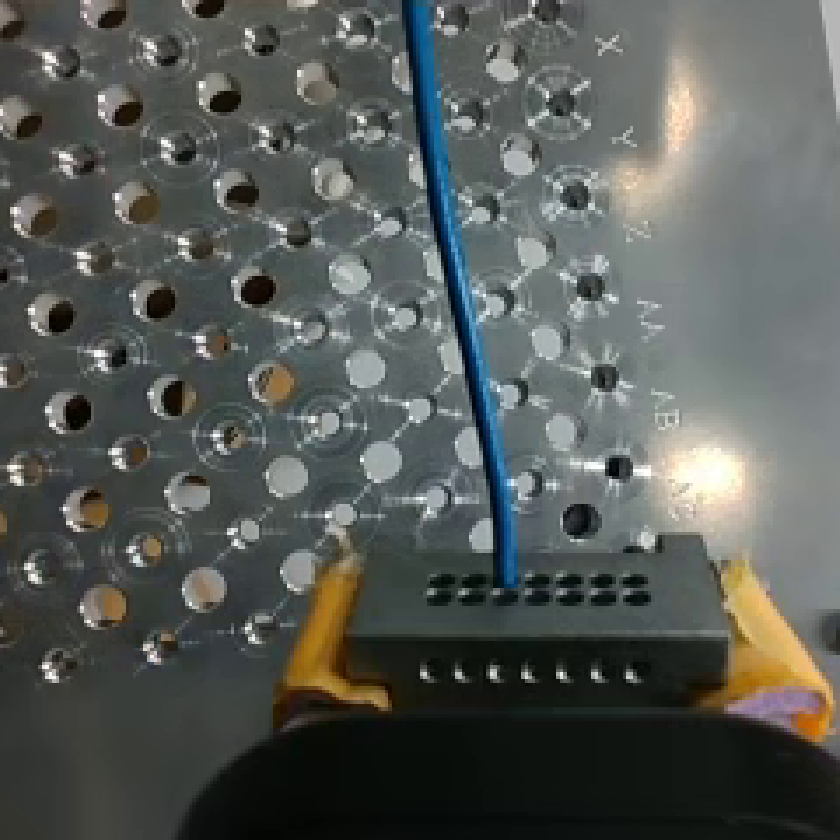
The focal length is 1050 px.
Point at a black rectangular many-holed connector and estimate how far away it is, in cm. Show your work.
Position in the image: (607, 635)
Opposite edges: (349, 639), (723, 617)
Span in the image = sqrt((723 - 349)^2 + (639 - 617)^2) = 375 px
Physical span: about 4.0 cm
Distance = focal length * physical span / span in the image = 1050 * 4.0 / 375 = 11.2 cm
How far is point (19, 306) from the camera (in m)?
0.21
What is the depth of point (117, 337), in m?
0.21
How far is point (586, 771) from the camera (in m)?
0.08
